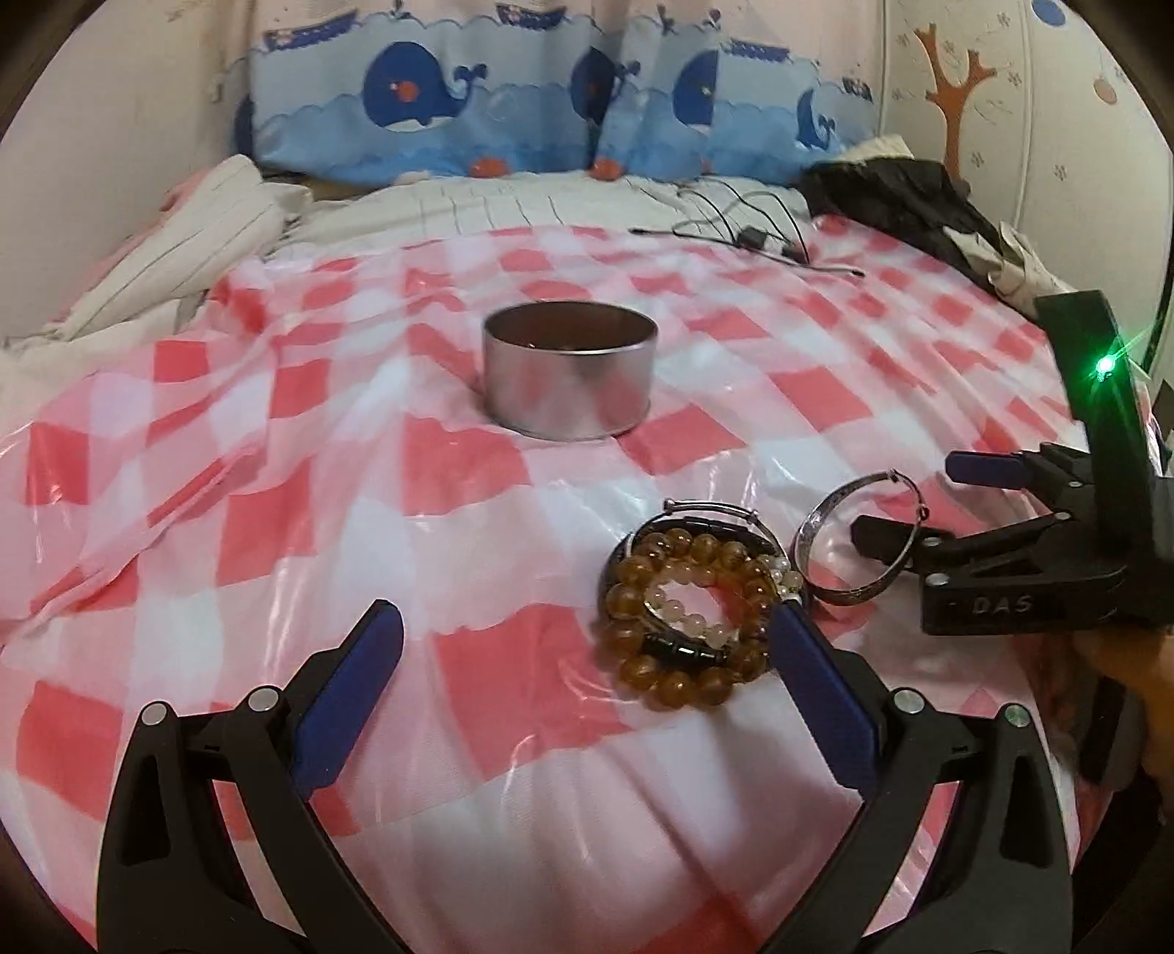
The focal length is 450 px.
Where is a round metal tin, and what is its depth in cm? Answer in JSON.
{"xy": [569, 378], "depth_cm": 21.6}
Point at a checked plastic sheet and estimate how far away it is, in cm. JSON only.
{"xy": [293, 514], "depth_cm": 16.5}
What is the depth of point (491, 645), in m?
0.14
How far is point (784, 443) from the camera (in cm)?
22.5
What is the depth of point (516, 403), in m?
0.23
